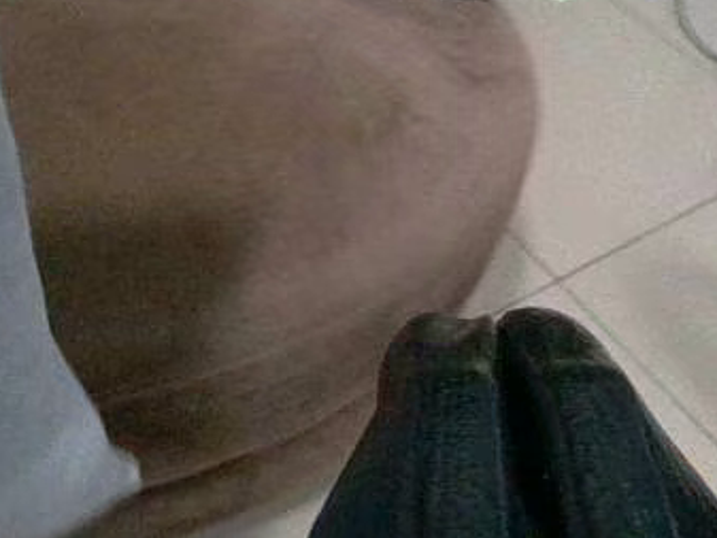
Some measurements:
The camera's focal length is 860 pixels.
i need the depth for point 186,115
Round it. 64 centimeters
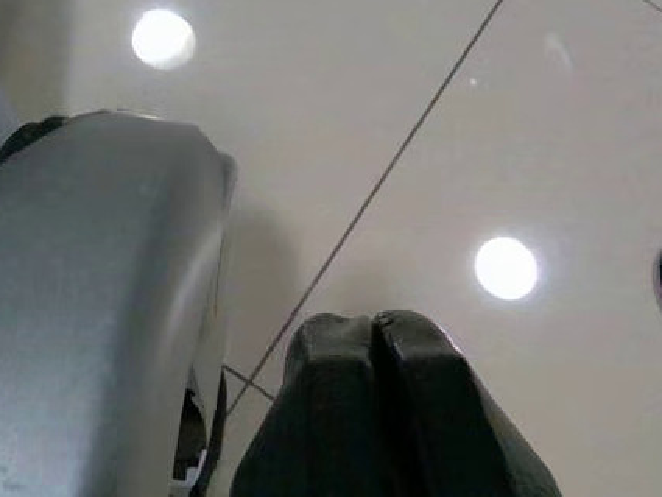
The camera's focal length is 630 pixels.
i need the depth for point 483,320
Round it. 60 centimeters
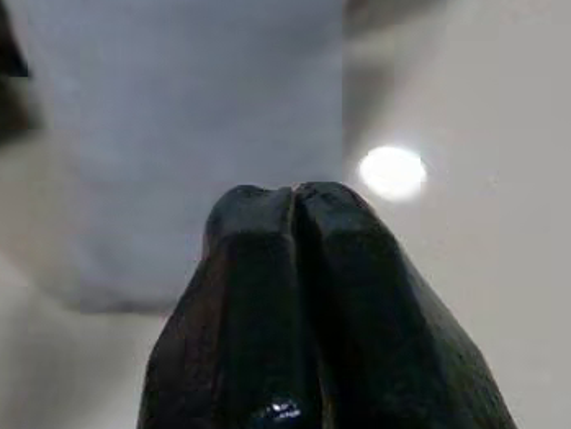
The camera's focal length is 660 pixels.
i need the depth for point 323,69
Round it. 46 centimeters
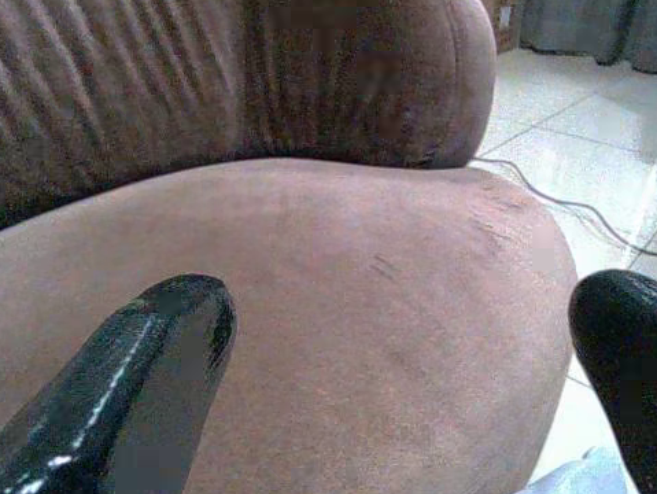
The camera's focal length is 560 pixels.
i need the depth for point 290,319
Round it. 41 centimeters
